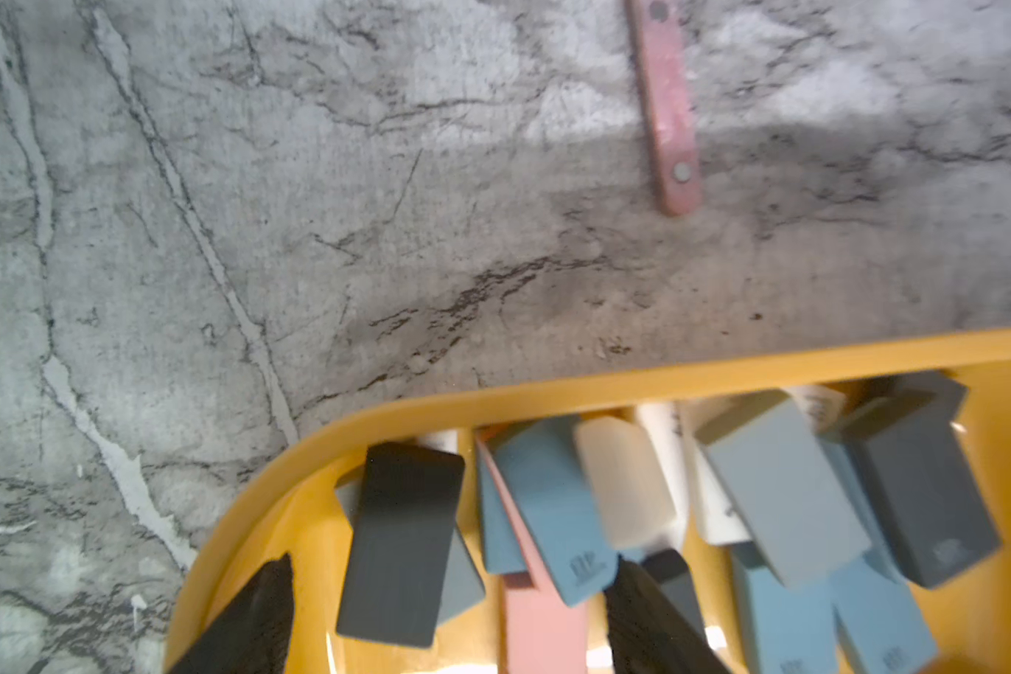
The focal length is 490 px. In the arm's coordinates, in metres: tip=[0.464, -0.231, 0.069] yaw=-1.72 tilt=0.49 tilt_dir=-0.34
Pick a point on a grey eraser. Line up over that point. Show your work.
Grey eraser: pixel (464, 590)
Where the gripper would land: (434, 547)
Error right in the image ≈ 0.009 m
Error up in the image ≈ -0.017 m
Image right, in the arm's axes = (cos(yaw), sin(yaw)) = (cos(-1.72), sin(-1.72)) = (-0.149, -0.989)
Image up, in the arm's axes = (-sin(yaw), cos(yaw)) = (0.989, -0.149)
Move = error right × image right + error up × image up = 0.009 × (-0.149, -0.989) + (-0.017) × (0.989, -0.149) = (-0.018, -0.006) m
Goal = tip + move = (0.464, -0.231) + (-0.018, -0.006) = (0.446, -0.237) m
Length of the move = √((-0.018)² + (-0.006)²) = 0.019 m
Lined up already (within 0.02 m)? 0.019 < 0.02, so yes
